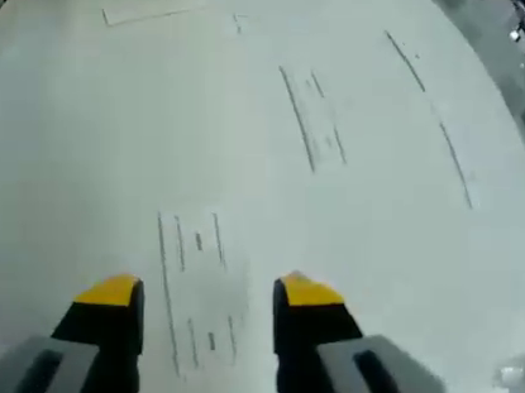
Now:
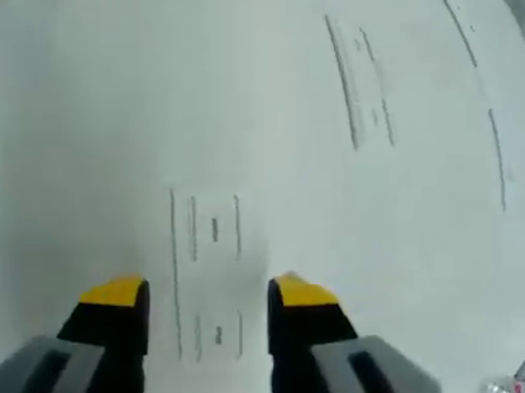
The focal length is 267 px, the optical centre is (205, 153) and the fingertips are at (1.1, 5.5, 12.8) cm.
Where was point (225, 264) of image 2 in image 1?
[211, 273]
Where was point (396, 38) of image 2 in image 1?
[344, 77]
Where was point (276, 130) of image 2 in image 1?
[244, 160]
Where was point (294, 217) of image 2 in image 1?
[267, 230]
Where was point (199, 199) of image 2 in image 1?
[182, 217]
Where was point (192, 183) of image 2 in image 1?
[176, 205]
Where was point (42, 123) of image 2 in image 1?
[37, 157]
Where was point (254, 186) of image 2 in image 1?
[230, 205]
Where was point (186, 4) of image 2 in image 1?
[165, 62]
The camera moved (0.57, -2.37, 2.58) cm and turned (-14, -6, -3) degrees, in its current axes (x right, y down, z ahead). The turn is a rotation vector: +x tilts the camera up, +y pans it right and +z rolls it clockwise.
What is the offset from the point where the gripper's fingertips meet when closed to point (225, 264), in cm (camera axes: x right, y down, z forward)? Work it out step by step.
Match in image 1: (211, 273)
Lens distortion: small
With the camera's turn undone = (211, 273) rotated by (14, 6, 3) degrees = (234, 202)
Parallax in y = 202 - 264 = -62 px
Pixels from centre = 202 - 153 = 49 px
Depth = (focal length · move down - pixels from centre · move ahead) / parallax = (267 · (-2.37) - 49 · 2.58) / (-62) = (-632.79 - 126.42) / (-62) = -759.21 / (-62) = 12.2 cm
Right of the camera ≈ 1.0 cm
Down from the camera ≈ 5.4 cm
Offset = (right, down, depth) - fingertips = (1.0, 5.4, 12.2) - (1.1, 5.5, 12.8) = (-0.1, -0.1, -0.6) cm
Between the fingers? yes
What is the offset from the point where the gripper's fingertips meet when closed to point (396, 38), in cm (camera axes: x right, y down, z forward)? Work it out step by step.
Match in image 1: (344, 77)
Lens distortion: too large to triangulate
Depth by eye ≈ 16.9 cm
Right of the camera ≈ 16.4 cm
Down from the camera ≈ -9.9 cm
Offset = (right, down, depth) - fingertips = (16.4, -9.9, 16.9) - (1.1, 5.5, 12.8) = (15.3, -15.4, 4.1) cm
Between the fingers? no
